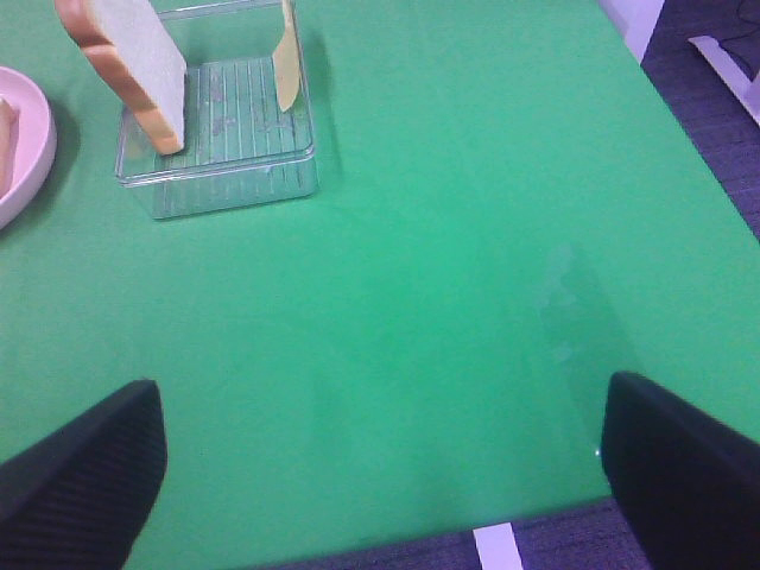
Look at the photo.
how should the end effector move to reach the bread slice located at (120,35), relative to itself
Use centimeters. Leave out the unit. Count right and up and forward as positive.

[-16.3, +7.3, +32.1]

